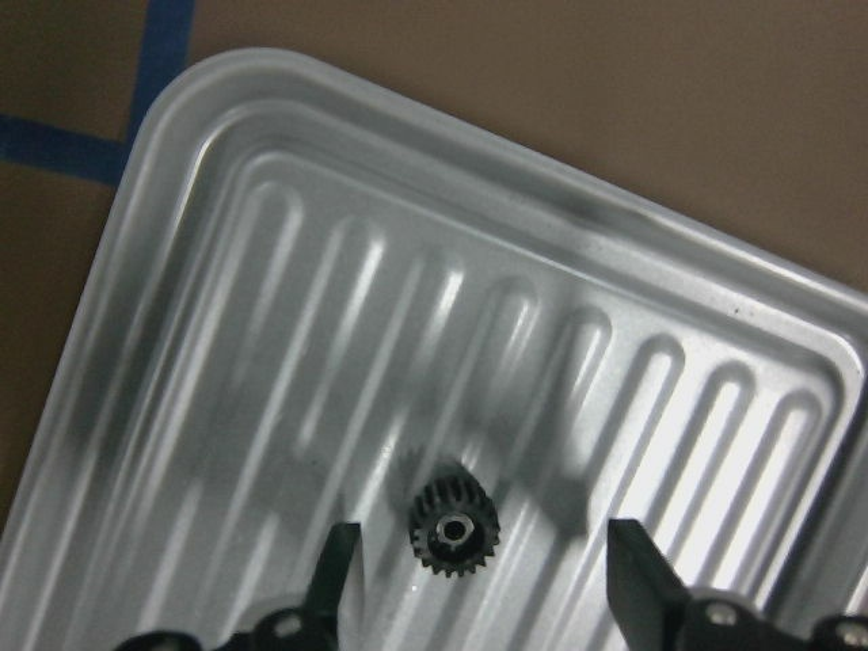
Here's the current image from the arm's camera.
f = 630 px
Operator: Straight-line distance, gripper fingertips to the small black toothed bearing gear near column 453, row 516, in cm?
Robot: 1.6 centimeters.
